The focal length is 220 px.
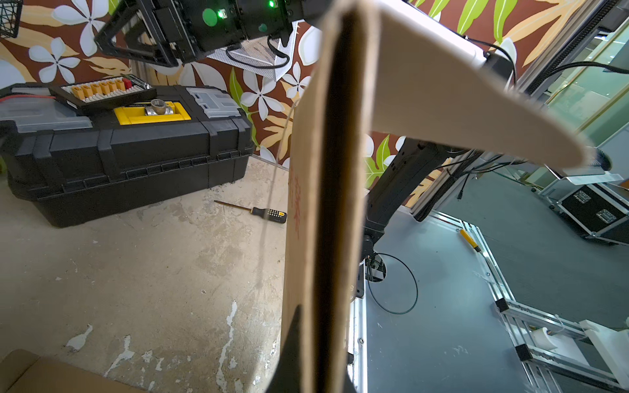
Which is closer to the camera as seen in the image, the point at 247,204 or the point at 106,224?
the point at 106,224

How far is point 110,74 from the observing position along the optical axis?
0.633 m

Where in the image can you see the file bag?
[323,204]

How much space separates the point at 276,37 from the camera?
0.273 meters

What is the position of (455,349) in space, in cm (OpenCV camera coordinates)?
(33.0, 33.7, 50.6)

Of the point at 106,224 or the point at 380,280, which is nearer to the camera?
the point at 106,224

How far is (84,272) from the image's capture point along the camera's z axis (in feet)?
1.260

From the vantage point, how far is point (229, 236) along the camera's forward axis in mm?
520

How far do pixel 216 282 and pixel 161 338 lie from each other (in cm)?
11.3

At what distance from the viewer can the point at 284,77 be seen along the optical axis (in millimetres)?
646

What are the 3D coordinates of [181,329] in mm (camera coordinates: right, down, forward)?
(-223, 217, 373)

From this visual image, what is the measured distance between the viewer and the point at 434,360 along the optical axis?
1.551ft

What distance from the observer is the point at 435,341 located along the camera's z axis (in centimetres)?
50.4

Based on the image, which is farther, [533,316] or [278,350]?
[533,316]

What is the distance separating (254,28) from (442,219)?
2.832 feet

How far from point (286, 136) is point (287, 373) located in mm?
742

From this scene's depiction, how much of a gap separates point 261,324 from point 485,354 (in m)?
0.534

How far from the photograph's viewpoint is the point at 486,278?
0.705 metres
